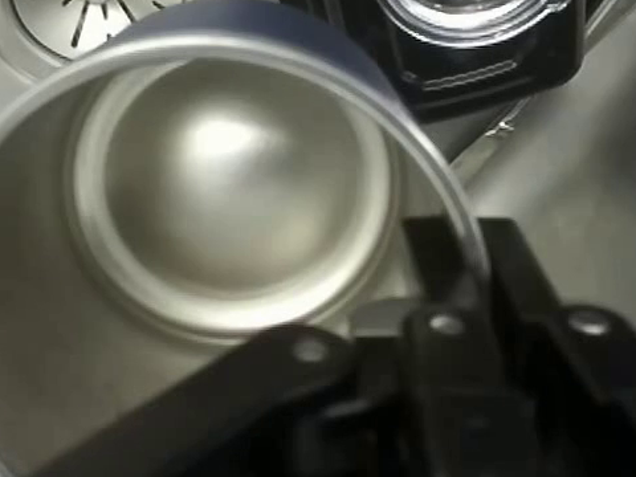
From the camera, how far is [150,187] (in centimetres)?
22.5

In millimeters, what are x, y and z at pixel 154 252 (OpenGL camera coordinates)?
(-38, -3, -227)

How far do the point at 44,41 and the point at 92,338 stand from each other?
287 millimetres

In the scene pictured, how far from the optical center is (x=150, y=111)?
219mm

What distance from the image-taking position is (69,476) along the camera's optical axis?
0.10 metres

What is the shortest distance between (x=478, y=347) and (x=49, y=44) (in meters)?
0.38

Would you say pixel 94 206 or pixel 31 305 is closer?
pixel 31 305

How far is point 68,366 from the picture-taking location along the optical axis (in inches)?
7.86

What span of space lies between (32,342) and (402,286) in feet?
0.27

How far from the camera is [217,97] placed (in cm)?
22.4

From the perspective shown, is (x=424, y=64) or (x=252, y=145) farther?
(x=424, y=64)

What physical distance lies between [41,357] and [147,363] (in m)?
0.03

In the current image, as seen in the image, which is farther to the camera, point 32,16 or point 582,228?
point 582,228

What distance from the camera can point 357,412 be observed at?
0.403 ft

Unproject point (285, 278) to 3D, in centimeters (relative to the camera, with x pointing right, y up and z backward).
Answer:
(-0.8, -1.0, -23.7)

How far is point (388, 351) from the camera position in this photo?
132 millimetres

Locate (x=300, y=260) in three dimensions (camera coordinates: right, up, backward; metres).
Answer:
(-0.004, -0.005, -0.237)

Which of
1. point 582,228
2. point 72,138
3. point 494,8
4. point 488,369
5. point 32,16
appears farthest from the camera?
point 582,228

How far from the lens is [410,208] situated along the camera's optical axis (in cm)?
22.0

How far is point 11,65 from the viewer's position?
464mm

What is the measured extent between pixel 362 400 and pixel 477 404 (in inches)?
0.87

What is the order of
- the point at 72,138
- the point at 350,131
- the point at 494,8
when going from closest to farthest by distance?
the point at 72,138 < the point at 350,131 < the point at 494,8

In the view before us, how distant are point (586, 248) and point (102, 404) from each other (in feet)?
1.20
